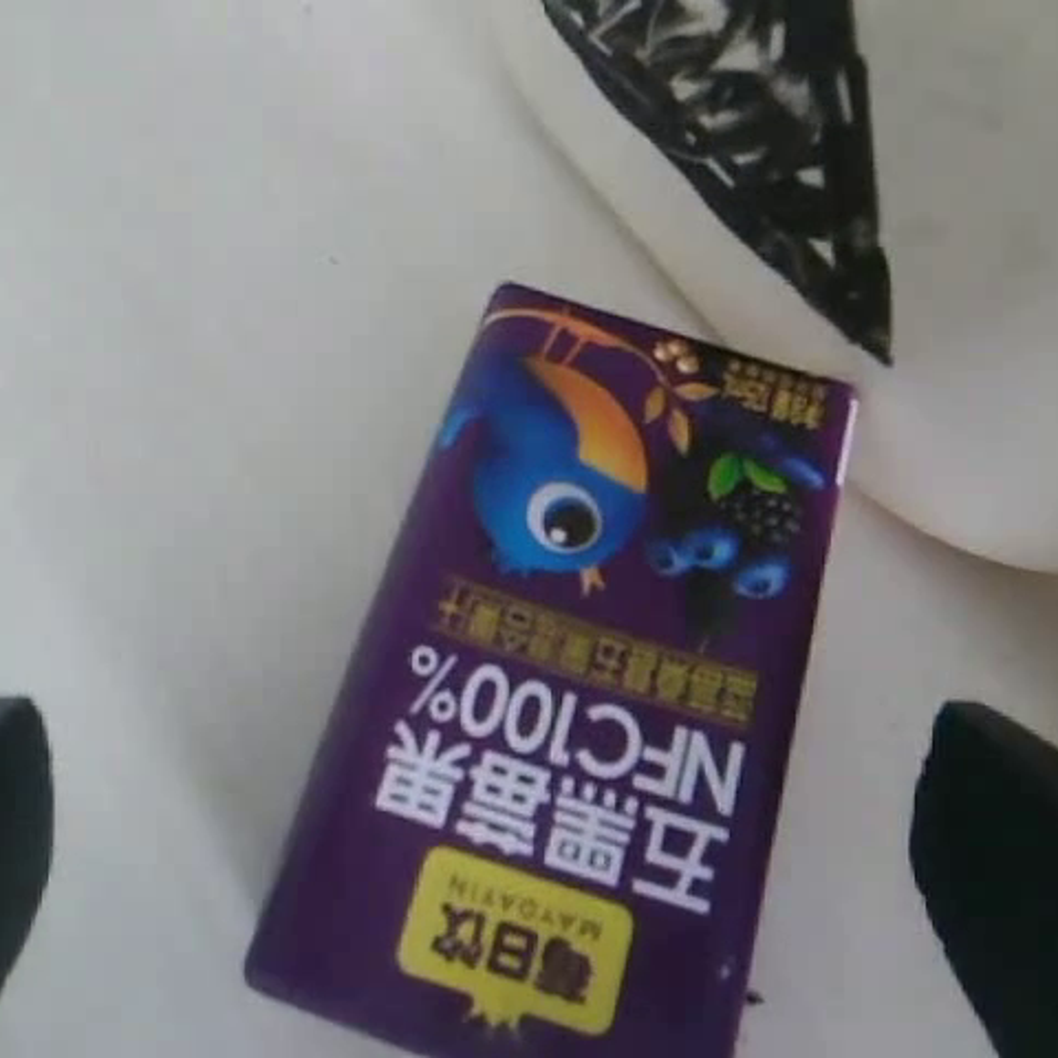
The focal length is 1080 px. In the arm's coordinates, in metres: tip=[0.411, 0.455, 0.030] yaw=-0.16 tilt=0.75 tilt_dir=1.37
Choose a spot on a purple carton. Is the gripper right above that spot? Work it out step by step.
Purple carton: pixel (576, 684)
Where the gripper would land: (499, 770)
Offset right in the image ~ 0.008 m
Offset up in the image ~ 0.008 m
Image right, in the arm's axes = (cos(yaw), sin(yaw)) = (cos(-0.16), sin(-0.16)) = (0.987, -0.159)
Image up, in the arm's axes = (-sin(yaw), cos(yaw)) = (0.159, 0.987)
Move = offset right * image right + offset up * image up = 0.008 * (0.987, -0.159) + 0.008 * (0.159, 0.987) = (0.009, 0.007) m
Goal = tip + move = (0.411, 0.455) + (0.009, 0.007) = (0.420, 0.462) m
Length of the move = sqrt(0.009**2 + 0.007**2) = 0.011 m
Lined up (within 0.02 m)? 0.011 < 0.02, so yes
